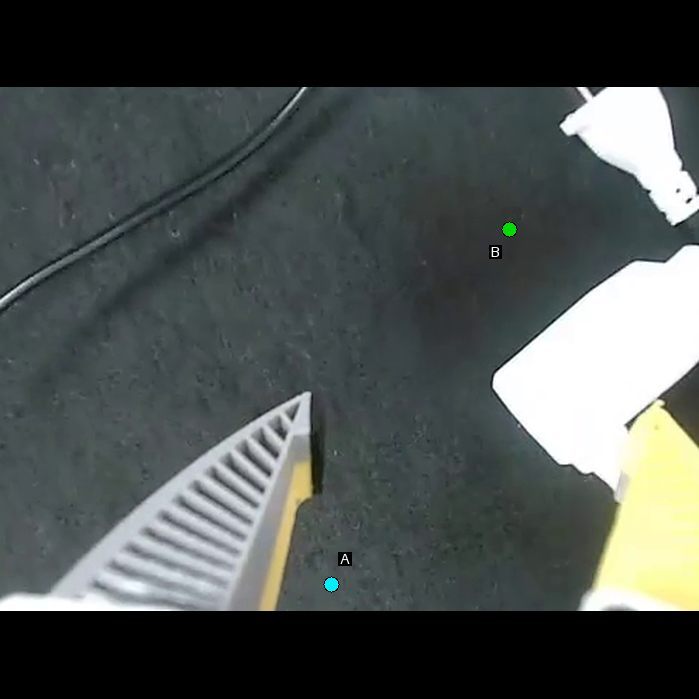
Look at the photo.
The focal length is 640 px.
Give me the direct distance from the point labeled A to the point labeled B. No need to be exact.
approx. 10 cm
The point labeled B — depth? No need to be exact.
approx. 16 cm
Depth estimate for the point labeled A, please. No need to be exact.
approx. 17 cm
